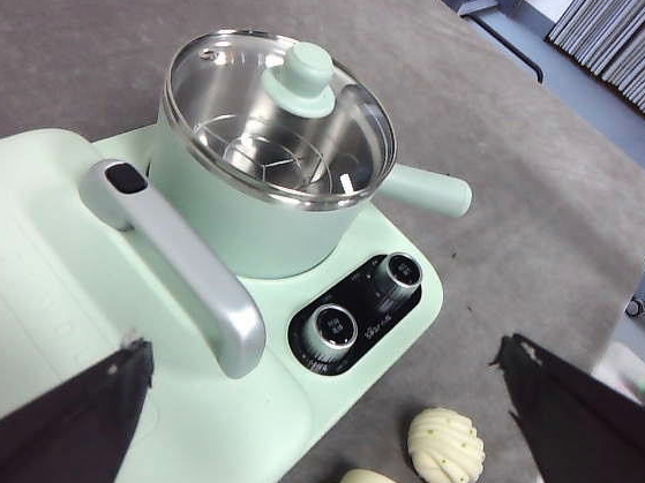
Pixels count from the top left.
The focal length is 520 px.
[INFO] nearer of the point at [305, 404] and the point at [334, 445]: the point at [305, 404]
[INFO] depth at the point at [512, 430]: 44.1 centimeters
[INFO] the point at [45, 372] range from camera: 25.1 centimeters
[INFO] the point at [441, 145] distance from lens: 65.7 centimeters
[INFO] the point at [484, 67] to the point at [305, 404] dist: 71.7 centimeters
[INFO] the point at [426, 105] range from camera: 70.1 centimeters
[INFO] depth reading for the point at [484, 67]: 84.0 centimeters
